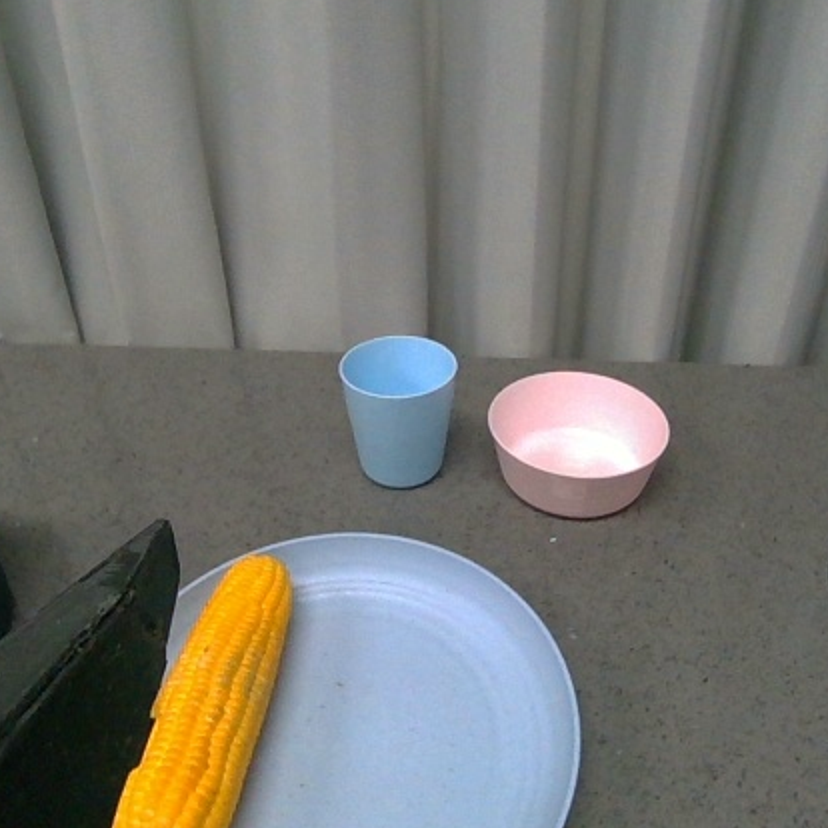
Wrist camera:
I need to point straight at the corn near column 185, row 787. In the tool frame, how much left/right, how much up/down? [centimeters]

Left 10.0 cm and down 22.5 cm.

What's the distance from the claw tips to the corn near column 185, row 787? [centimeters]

26.8 cm.

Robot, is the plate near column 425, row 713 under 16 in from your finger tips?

Yes.

